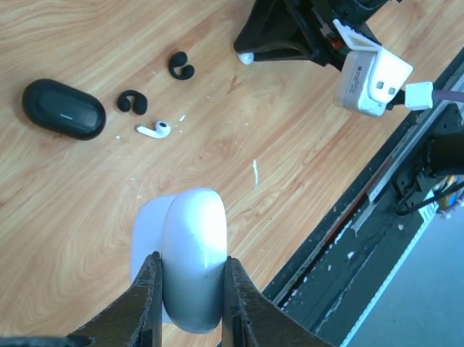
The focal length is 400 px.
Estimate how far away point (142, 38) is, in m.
0.366
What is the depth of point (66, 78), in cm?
33.5
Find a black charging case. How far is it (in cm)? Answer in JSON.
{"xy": [60, 107], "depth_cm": 31.1}
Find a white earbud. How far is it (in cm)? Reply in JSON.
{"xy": [162, 132], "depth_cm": 37.3}
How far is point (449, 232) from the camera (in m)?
0.650
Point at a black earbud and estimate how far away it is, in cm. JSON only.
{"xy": [140, 101], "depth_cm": 35.8}
